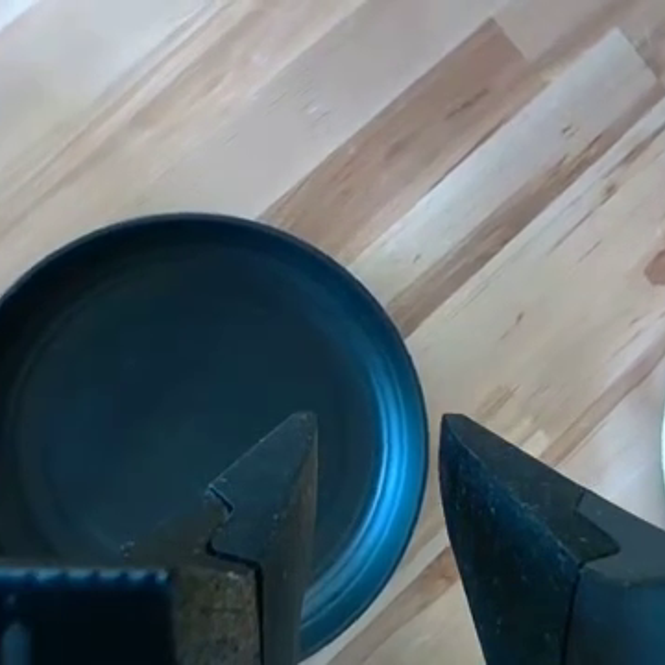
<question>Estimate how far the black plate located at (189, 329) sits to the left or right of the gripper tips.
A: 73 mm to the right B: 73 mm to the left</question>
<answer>B</answer>
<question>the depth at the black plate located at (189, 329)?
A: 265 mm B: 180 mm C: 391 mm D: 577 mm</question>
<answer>A</answer>
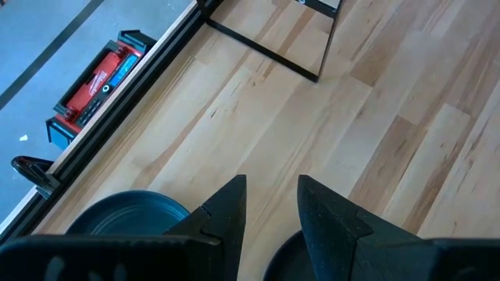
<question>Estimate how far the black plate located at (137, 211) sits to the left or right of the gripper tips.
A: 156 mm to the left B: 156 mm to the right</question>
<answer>A</answer>
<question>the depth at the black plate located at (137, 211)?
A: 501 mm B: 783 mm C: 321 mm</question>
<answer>C</answer>
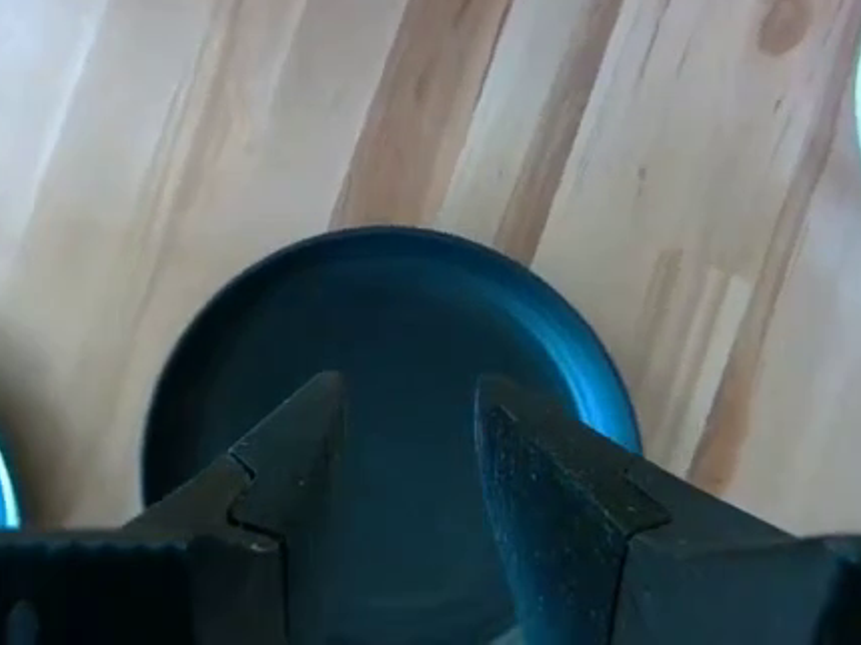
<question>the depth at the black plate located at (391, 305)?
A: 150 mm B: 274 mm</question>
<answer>B</answer>
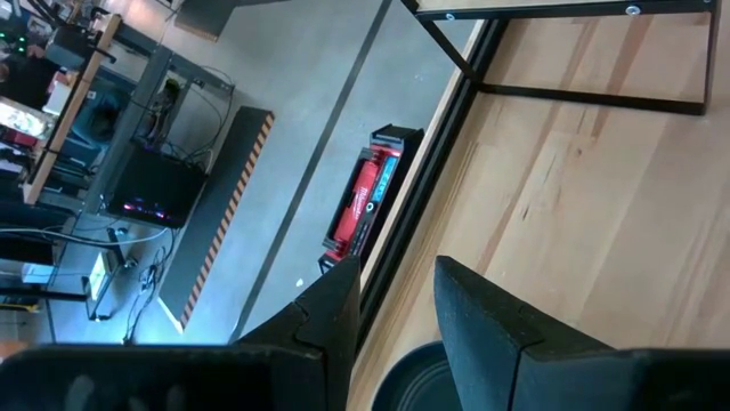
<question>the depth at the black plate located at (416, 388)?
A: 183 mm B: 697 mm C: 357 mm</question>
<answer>C</answer>
